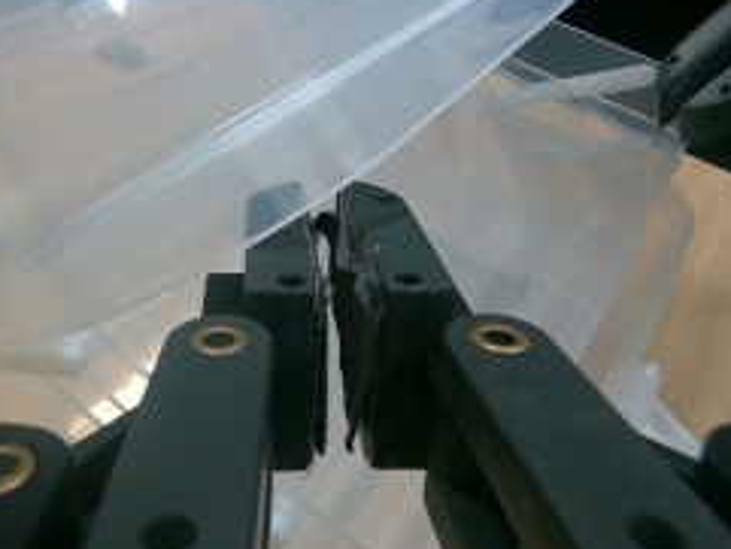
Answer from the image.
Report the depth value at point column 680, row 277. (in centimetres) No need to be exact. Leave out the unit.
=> 48
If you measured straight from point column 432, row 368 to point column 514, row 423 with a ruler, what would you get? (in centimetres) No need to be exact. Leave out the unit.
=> 2
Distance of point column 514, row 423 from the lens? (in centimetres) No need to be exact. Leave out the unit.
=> 7
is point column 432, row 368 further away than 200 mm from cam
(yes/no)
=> No
